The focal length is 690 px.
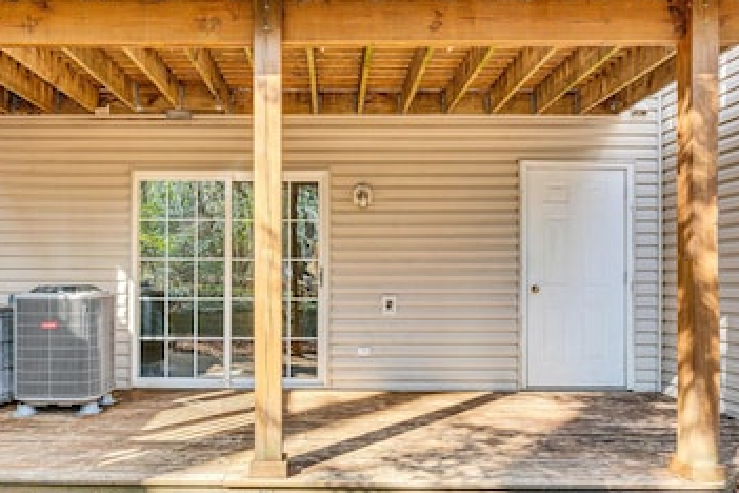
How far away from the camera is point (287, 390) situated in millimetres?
5844

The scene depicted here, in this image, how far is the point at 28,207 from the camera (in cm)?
580

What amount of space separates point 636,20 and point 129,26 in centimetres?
262

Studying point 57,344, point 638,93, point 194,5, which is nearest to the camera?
point 194,5

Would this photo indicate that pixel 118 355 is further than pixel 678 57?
Yes

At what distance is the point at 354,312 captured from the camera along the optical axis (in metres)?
5.99

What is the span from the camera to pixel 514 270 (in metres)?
6.12

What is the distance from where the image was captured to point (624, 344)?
6.16 m

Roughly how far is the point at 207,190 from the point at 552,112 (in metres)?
3.06

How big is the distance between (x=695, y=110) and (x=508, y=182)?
8.37 feet

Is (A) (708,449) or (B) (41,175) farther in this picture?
(B) (41,175)

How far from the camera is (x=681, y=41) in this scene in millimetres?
3730

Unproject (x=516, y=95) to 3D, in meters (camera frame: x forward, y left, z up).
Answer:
(5.95, -1.21, 1.25)

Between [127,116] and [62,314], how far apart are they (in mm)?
1981

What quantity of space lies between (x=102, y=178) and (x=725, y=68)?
5.02 m

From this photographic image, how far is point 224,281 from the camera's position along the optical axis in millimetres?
5942

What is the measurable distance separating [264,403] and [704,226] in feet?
7.80

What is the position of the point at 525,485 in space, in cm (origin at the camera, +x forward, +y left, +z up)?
(349, -77, -120)

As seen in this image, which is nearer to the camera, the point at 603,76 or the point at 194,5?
the point at 194,5

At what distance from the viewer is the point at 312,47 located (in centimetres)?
403

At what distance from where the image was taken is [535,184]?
616cm

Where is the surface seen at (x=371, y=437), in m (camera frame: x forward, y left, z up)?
(4.30, 0.00, -1.20)

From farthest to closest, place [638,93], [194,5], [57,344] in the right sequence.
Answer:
[638,93]
[57,344]
[194,5]
